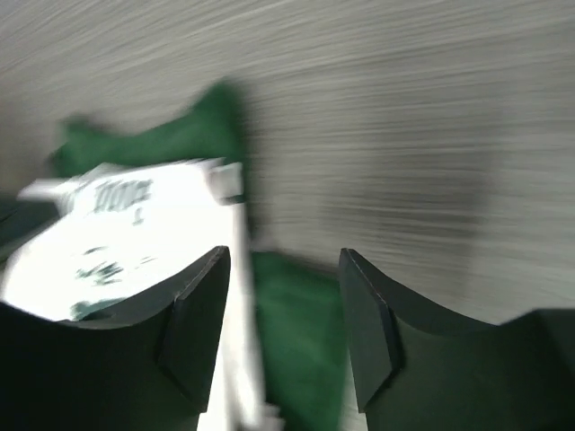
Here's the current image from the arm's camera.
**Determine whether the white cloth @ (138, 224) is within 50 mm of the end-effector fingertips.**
No

